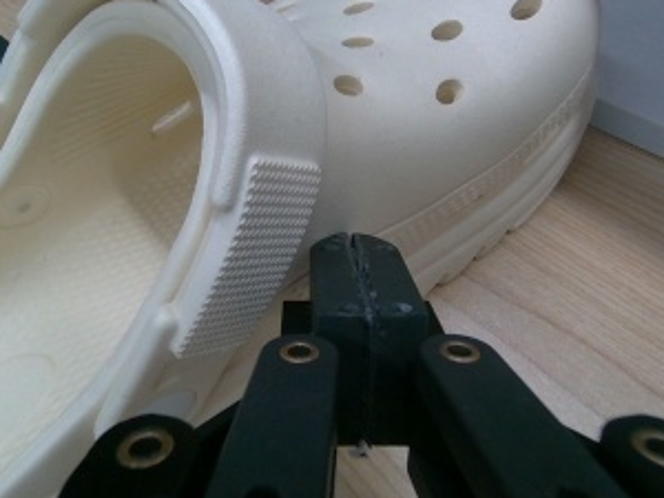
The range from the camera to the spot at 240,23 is 0.074 m.
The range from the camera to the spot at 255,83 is 0.071 m.
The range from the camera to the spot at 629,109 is 0.171 m.
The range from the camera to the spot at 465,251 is 0.150 m.
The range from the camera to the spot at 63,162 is 0.129 m.
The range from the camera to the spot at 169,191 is 0.152 m.
